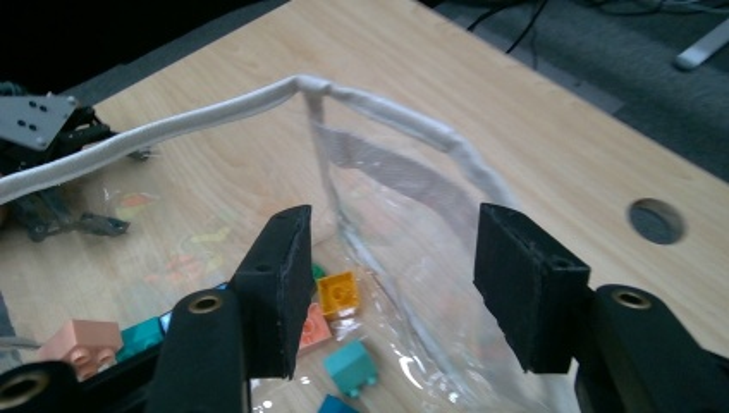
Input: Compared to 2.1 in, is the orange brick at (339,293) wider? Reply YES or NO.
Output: NO
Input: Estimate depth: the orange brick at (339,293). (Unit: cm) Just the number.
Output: 31.7
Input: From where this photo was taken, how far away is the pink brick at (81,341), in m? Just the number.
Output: 0.226
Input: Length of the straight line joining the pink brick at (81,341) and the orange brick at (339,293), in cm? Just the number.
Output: 17.7
